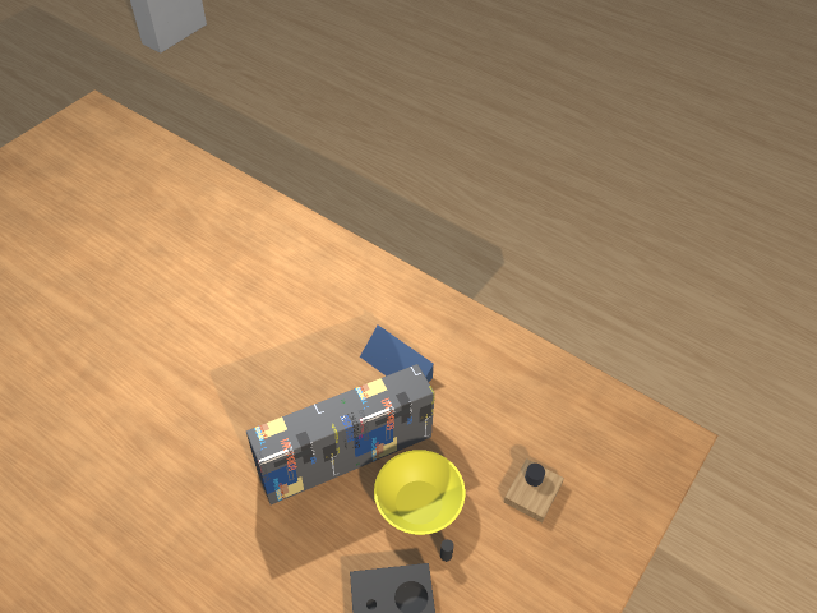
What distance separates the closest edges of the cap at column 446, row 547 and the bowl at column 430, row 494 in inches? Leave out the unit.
0.5
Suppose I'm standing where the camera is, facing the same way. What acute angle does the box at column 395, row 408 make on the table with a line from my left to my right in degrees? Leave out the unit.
26
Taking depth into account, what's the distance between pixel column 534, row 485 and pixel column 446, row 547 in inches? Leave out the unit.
5.6
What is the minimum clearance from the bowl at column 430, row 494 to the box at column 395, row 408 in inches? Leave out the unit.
0.9
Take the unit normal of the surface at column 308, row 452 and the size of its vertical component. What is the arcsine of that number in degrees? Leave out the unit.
0
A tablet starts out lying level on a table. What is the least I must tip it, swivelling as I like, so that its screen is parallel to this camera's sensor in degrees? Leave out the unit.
39
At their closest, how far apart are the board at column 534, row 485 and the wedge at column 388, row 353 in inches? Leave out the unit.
6.9
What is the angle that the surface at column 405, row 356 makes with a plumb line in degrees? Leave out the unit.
47
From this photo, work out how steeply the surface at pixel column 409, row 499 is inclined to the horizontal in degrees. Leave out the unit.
0
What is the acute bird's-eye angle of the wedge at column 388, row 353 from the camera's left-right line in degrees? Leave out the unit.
40
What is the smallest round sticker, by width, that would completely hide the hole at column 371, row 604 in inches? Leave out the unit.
0.5
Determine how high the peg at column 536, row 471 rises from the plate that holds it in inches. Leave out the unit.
0.7
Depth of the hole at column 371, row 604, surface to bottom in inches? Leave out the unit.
0.3
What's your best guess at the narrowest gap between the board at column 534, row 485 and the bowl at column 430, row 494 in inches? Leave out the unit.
2.2
